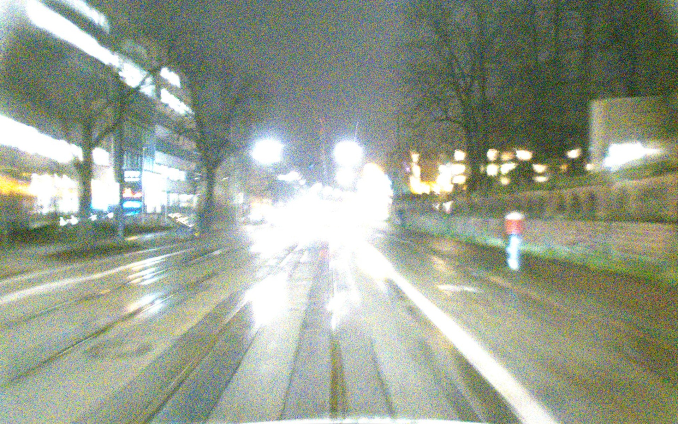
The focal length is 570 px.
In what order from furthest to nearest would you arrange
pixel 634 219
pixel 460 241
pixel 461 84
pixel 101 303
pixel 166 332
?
pixel 461 84
pixel 460 241
pixel 634 219
pixel 101 303
pixel 166 332

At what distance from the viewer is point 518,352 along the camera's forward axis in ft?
20.9

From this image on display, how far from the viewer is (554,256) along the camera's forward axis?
16.7m

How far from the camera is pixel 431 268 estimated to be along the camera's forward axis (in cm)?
1548

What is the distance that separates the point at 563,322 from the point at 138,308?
6505 millimetres

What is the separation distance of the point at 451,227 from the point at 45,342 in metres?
26.0

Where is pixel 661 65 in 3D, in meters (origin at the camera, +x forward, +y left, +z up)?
(16.28, -9.05, 3.90)

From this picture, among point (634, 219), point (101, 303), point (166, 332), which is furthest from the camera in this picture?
point (634, 219)

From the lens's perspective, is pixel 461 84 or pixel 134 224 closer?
pixel 461 84

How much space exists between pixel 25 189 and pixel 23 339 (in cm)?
3434

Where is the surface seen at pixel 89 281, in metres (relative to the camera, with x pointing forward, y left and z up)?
(13.14, 5.88, -1.60)

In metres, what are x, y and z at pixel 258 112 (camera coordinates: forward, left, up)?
(46.98, 7.11, 7.57)

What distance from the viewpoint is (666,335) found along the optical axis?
6.99m

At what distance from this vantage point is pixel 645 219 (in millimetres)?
12038

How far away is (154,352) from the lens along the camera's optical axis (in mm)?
6333

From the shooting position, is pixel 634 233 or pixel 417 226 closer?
pixel 634 233

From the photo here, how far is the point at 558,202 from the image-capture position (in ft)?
53.5

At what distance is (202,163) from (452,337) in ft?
126

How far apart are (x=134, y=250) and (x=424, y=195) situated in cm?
2277

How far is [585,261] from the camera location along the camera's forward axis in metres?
14.8

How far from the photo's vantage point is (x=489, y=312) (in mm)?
8930

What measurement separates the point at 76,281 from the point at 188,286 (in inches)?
128

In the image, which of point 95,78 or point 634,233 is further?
point 95,78
